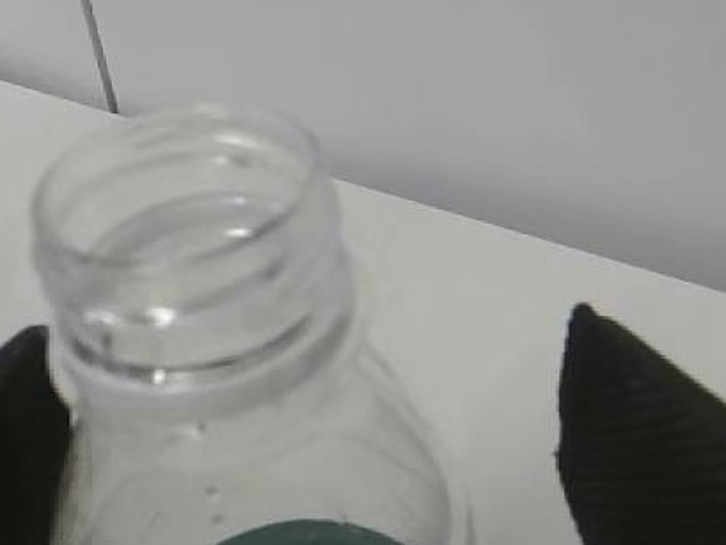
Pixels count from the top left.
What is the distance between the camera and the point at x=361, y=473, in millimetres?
It's roughly 271 millimetres from the lens.

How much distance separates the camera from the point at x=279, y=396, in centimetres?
It's 29.7 centimetres away.

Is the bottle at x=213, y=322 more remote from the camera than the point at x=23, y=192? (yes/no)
No

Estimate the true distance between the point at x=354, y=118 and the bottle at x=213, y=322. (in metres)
Just about 0.116 metres.

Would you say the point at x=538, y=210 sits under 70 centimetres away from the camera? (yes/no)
Yes

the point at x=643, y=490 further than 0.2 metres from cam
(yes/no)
No

